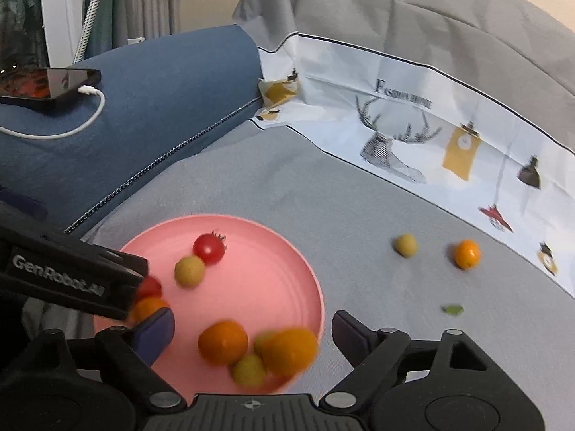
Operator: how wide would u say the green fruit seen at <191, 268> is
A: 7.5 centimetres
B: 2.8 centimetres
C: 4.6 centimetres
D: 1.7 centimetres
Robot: B: 2.8 centimetres
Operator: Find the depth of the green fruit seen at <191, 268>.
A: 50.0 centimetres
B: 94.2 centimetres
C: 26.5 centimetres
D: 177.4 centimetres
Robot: C: 26.5 centimetres
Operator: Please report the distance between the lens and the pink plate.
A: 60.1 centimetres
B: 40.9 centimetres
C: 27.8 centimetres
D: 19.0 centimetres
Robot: C: 27.8 centimetres
